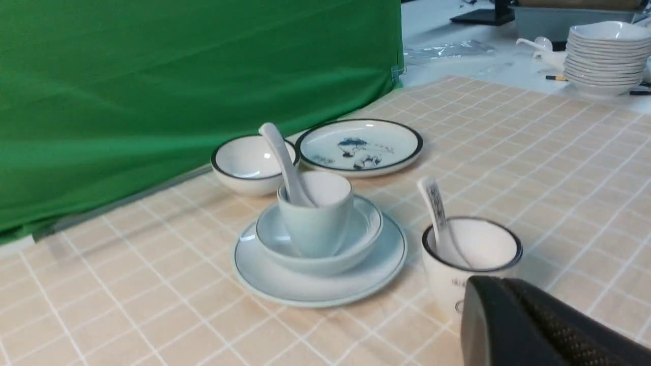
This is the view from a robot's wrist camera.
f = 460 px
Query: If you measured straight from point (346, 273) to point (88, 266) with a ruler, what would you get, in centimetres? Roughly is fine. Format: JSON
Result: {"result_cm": 28}
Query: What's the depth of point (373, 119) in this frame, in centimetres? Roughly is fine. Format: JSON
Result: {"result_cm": 76}
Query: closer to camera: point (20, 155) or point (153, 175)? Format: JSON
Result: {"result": "point (20, 155)"}
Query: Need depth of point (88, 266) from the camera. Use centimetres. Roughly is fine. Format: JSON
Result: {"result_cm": 49}
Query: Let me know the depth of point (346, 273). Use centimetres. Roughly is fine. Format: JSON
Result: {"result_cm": 45}
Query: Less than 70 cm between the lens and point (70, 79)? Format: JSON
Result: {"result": true}
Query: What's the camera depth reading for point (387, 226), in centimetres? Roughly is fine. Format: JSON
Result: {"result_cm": 50}
